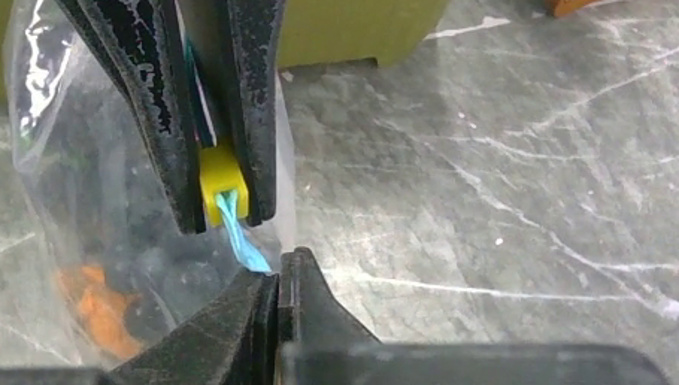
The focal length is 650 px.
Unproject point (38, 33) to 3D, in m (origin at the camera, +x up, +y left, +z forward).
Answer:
(0.054, 0.102, 0.212)

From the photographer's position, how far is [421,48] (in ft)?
1.547

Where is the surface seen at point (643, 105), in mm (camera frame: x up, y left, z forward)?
(62, -217, 470)

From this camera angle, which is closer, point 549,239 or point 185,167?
point 185,167

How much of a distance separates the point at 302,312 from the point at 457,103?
1.218 feet

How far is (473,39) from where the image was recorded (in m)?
0.481

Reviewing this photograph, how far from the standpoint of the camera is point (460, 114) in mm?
449

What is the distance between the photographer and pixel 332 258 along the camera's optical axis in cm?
39.0

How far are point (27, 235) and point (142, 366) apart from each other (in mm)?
335

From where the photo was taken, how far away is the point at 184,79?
0.344ft

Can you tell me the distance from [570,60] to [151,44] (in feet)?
1.444

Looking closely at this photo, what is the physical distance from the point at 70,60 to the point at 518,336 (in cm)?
28.9

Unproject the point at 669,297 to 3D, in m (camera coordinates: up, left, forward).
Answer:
(-0.064, -0.200, 0.404)

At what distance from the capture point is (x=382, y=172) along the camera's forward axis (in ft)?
1.381

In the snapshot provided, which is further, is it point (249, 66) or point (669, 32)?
point (669, 32)

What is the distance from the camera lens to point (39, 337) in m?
0.349

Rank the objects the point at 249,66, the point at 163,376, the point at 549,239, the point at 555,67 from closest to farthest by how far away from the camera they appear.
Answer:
the point at 163,376 < the point at 249,66 < the point at 549,239 < the point at 555,67

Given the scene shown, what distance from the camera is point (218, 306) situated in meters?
0.106

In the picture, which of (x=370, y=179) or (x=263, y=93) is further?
(x=370, y=179)

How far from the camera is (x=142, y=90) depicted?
10.1 centimetres

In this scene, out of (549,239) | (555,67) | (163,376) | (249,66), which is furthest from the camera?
(555,67)

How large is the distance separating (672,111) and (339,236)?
263 mm

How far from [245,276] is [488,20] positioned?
0.419 m
